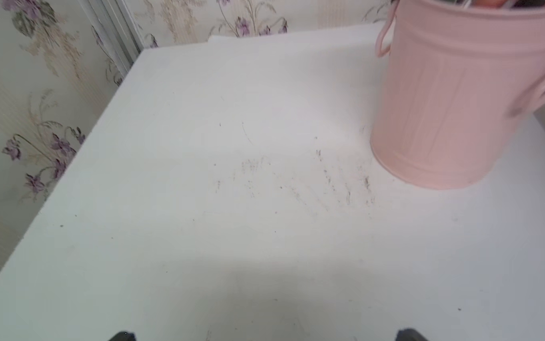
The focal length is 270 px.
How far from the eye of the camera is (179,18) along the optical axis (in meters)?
0.419

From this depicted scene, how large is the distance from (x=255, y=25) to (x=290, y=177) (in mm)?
286

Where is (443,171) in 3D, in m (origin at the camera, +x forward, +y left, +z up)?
(0.191, -0.119, -0.001)

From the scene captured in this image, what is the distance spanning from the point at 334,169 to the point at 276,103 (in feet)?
0.347

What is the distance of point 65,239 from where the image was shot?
223mm

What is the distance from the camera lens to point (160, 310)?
0.175 meters

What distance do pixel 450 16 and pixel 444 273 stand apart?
0.438 feet

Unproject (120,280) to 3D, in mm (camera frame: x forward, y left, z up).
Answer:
(192, 113, -76)

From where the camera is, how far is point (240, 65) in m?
0.356

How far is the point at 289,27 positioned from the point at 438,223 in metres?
0.343

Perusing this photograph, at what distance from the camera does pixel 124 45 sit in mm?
423

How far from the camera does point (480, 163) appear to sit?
18.6cm

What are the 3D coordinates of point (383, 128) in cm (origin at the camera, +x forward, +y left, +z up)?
(21.0, -8.4, 2.9)

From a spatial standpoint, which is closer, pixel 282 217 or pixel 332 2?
pixel 282 217

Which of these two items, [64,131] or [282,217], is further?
[64,131]

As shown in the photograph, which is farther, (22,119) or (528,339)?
(22,119)

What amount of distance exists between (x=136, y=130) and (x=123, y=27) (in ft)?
0.668

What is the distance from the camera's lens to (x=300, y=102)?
0.959 ft

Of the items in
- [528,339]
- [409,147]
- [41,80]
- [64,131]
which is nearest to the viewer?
[528,339]

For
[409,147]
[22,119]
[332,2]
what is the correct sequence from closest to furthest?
1. [409,147]
2. [22,119]
3. [332,2]

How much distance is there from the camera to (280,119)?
279 millimetres

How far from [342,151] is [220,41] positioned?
0.889ft

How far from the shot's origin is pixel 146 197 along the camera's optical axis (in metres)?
0.239
